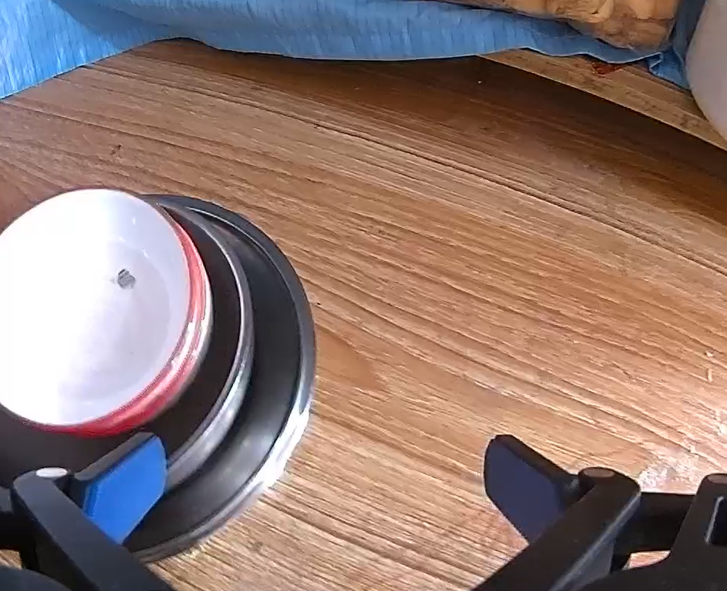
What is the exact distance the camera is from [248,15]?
299mm

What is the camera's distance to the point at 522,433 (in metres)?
0.23

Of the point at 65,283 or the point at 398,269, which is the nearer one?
the point at 65,283

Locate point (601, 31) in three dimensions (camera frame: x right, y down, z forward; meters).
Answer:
(0.121, -0.132, 0.246)

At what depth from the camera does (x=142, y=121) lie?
1.099 feet

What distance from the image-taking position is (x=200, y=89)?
1.152ft

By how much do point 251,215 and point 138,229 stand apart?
10.5cm

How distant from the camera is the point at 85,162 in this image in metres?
0.32

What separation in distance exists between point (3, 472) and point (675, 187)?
369mm

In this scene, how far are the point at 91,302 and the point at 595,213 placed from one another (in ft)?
0.83

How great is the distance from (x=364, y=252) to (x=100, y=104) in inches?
8.74

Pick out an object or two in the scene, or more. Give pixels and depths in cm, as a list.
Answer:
- round wooden table (548, 309): 26.3 cm
- wider steel plate (271, 417): 19.8 cm

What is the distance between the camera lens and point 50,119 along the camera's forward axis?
13.39 inches

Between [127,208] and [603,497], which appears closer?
[603,497]

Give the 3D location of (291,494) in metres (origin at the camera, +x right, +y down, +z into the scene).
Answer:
(-0.028, 0.079, 0.217)

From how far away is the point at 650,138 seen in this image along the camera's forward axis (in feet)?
1.08

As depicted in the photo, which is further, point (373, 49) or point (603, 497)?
point (373, 49)

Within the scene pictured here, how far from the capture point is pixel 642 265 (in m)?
0.28
